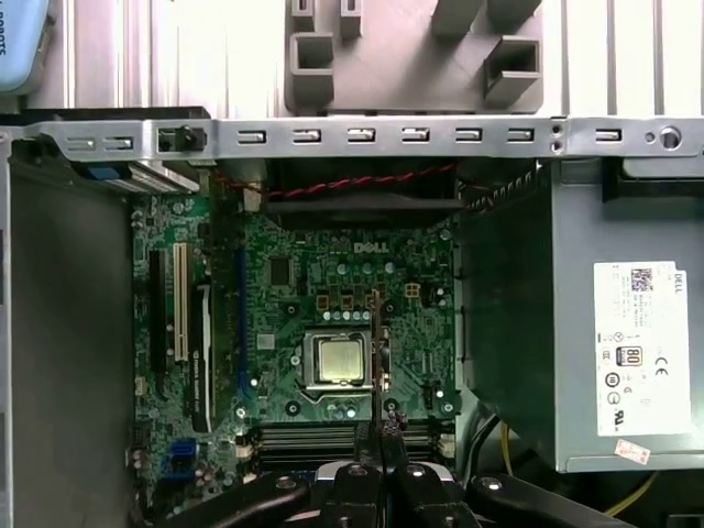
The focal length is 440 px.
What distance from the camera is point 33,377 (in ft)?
0.69

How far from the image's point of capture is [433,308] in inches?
13.24

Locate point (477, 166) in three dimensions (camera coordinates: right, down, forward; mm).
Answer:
(59, -48, 202)

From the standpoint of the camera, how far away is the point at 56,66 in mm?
342

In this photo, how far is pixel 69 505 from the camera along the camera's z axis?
251mm

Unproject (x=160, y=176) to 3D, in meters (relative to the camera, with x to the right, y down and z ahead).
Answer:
(-0.118, -0.058, 0.269)

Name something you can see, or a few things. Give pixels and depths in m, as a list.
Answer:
- processor (337, 361): 0.328 m
- motherboard (297, 275): 0.334 m

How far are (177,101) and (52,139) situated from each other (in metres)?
0.19

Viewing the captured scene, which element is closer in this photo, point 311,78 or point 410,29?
point 311,78

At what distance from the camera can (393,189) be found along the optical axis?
0.19 m

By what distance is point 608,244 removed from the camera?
0.19 metres

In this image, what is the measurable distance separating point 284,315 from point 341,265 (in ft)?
0.19

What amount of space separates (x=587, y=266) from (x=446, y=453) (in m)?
0.20

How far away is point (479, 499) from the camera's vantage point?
0.10 meters

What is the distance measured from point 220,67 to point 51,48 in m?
0.13

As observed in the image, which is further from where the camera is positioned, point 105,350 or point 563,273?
point 105,350

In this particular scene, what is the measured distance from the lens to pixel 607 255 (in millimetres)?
194

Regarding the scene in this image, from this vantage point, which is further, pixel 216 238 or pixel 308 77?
pixel 308 77
